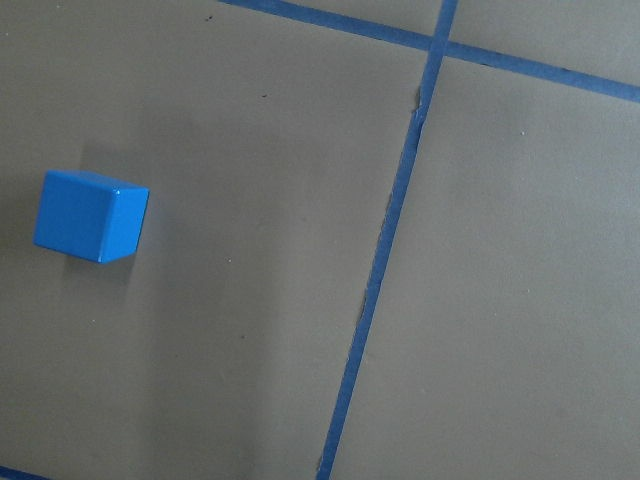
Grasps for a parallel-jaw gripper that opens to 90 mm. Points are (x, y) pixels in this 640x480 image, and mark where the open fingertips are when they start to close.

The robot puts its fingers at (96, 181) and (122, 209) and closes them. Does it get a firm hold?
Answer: No

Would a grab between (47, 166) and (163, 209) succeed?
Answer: Yes

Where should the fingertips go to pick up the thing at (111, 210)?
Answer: [[106, 267], [117, 165]]

